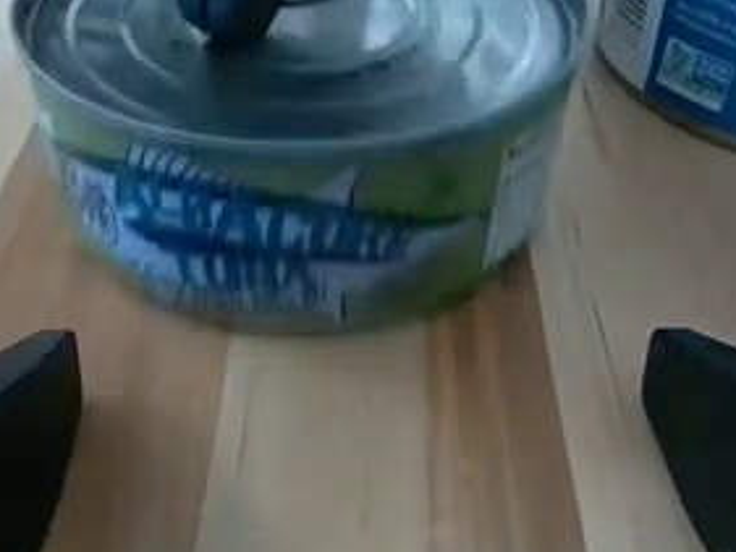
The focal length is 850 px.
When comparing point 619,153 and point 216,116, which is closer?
point 216,116

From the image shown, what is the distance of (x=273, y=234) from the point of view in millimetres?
104

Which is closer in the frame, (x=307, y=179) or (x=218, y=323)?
(x=307, y=179)

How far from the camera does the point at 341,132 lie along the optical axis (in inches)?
3.91

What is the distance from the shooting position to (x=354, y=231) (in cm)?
10.5

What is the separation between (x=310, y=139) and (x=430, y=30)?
0.104ft

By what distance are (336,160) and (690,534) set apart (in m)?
0.06

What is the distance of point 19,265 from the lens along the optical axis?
0.13 meters

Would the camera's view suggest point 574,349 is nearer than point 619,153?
Yes

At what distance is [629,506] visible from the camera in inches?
4.13

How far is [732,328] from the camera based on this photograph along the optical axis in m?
0.13

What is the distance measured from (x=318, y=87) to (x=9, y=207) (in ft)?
0.21

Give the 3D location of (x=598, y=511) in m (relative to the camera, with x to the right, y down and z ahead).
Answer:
(0.027, 0.028, 0.104)

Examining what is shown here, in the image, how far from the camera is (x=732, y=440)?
0.09 meters

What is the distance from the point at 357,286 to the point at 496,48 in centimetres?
3.7

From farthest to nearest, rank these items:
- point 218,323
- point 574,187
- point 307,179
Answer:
point 574,187, point 218,323, point 307,179

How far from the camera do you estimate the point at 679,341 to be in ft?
0.35

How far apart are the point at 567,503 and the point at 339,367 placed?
0.110ft

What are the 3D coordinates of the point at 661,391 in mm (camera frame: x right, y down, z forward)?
(36, 14, 108)

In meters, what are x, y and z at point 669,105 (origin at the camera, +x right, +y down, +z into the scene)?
(0.054, -0.031, 0.157)

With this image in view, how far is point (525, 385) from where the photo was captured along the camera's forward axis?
0.12m

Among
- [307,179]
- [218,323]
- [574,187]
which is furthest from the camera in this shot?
[574,187]
